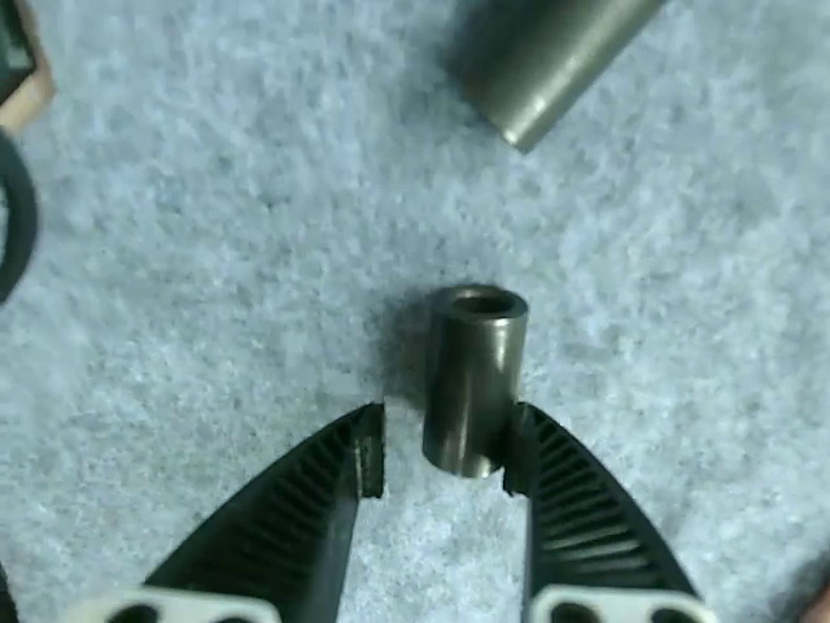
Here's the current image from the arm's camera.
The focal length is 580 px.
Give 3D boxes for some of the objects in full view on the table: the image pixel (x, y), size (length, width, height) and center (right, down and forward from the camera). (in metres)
- metal cylinder: [477, 334]; [0.035, 0.017, 0.015]; [0.011, 0.014, 0.114] m

